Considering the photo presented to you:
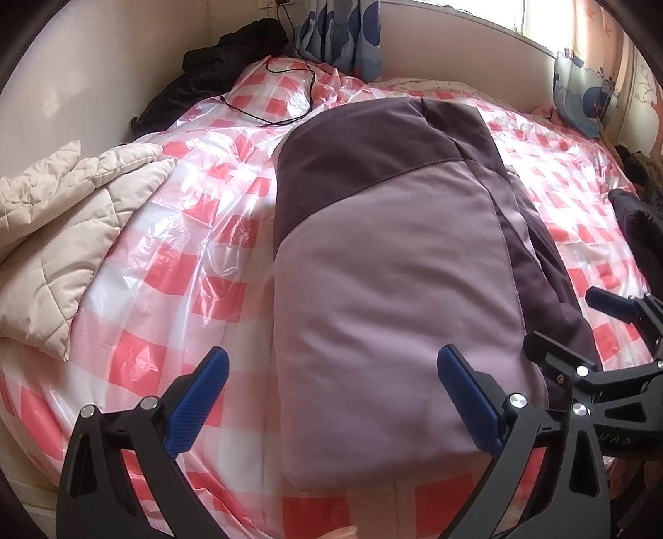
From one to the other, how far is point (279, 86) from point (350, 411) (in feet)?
2.784

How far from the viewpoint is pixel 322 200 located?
26.3 cm

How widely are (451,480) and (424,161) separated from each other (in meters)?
0.307

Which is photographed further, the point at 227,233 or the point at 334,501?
the point at 227,233

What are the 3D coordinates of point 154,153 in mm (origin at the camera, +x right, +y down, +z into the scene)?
(-272, -200, 301)

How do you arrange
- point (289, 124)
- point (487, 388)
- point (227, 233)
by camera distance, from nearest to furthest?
point (487, 388)
point (227, 233)
point (289, 124)

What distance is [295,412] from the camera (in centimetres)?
18.1

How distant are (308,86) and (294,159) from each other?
0.588 m

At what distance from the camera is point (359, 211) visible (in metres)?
0.236

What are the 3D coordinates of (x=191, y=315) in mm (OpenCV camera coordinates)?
(-153, 39, 260)

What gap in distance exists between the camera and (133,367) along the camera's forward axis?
0.192 metres

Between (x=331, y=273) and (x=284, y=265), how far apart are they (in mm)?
61

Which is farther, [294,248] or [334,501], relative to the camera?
[294,248]

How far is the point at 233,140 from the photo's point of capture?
48.5 centimetres

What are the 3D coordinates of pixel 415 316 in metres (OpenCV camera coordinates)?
(0.069, 0.028, 0.197)

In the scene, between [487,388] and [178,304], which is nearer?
[487,388]

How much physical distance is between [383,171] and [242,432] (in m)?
0.290

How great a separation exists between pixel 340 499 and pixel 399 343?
14.8 cm

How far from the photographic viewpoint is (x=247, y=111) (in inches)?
23.40

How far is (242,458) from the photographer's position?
18.6cm

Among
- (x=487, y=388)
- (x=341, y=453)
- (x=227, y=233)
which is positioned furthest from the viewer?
(x=227, y=233)

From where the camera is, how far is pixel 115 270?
8.58 inches

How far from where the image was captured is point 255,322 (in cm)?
28.0
